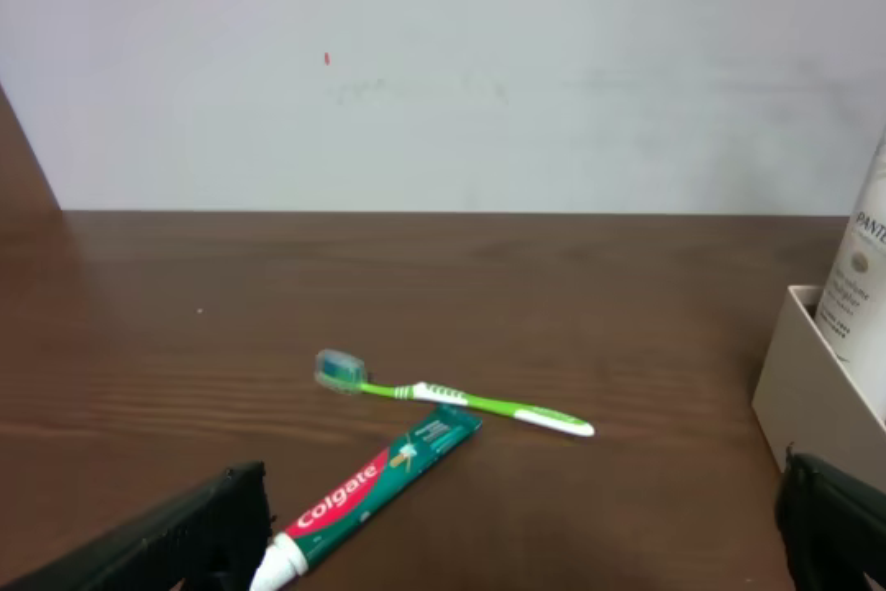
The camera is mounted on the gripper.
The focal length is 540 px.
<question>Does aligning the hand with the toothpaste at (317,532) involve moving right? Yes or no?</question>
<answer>No.</answer>
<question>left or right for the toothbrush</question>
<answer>Left.</answer>
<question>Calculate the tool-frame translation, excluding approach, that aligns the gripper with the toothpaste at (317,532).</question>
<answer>Left: 9.3 cm; down: 14.0 cm.</answer>
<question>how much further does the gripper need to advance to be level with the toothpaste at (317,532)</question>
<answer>Roughly 10.7 cm.</answer>
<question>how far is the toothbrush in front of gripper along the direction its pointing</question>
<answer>Roughly 22.8 cm.</answer>
